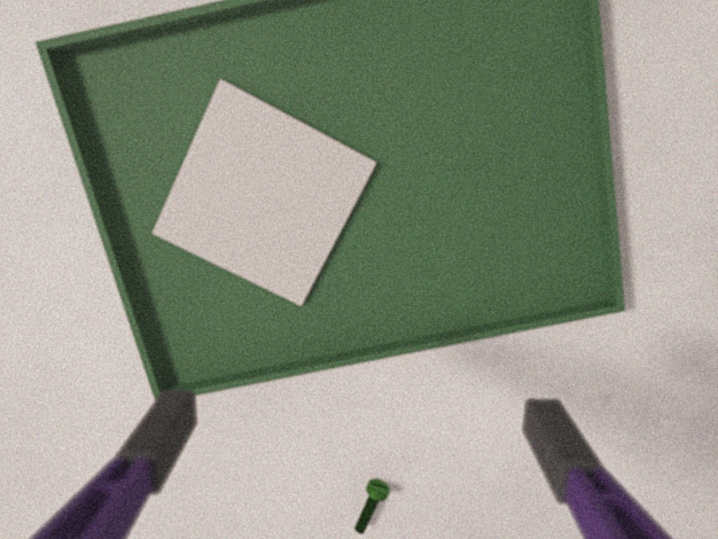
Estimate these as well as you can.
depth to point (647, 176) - 20 cm
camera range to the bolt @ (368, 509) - 22 cm
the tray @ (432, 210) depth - 19 cm
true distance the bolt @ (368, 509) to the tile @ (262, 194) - 13 cm
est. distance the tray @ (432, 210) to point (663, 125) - 8 cm
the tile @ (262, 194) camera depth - 19 cm
